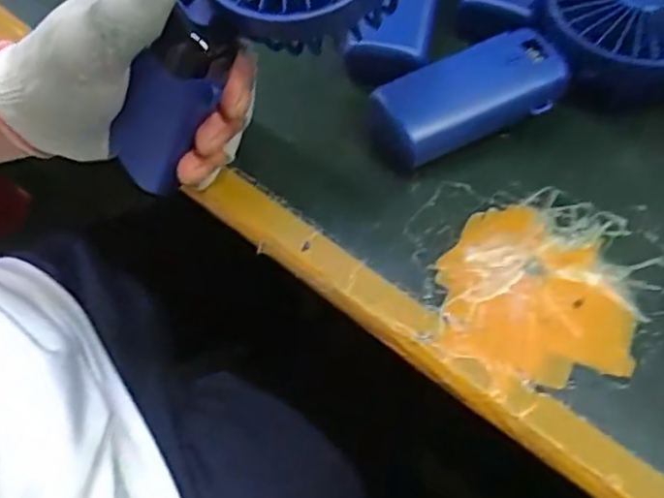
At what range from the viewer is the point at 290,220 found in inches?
11.52

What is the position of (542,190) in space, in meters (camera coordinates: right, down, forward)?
(0.102, -0.028, 0.294)

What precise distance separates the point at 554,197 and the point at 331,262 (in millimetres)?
112

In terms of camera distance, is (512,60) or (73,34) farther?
(512,60)

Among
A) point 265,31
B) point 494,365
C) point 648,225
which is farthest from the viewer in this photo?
point 648,225

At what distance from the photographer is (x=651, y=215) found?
0.285 m

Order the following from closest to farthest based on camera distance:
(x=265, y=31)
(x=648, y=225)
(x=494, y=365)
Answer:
1. (x=265, y=31)
2. (x=494, y=365)
3. (x=648, y=225)

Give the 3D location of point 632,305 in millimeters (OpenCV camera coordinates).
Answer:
(131, 25, 265)

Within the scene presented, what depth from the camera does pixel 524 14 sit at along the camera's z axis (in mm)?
320

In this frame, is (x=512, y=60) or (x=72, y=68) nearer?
(x=72, y=68)

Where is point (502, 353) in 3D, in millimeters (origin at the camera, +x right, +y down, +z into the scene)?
(72, 44, 255)

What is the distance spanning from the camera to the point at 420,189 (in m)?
0.297

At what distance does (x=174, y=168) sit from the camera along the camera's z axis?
0.915 feet

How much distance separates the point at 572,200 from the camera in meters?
0.289

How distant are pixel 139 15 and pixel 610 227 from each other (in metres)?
0.222

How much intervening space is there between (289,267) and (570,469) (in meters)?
0.146

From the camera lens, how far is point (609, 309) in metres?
0.264

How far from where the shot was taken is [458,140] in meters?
0.299

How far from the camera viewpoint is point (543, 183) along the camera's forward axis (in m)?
0.295

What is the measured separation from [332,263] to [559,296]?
0.333 feet

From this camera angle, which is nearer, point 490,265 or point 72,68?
point 72,68

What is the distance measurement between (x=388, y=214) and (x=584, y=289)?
3.72 inches

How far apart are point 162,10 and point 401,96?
0.129 metres
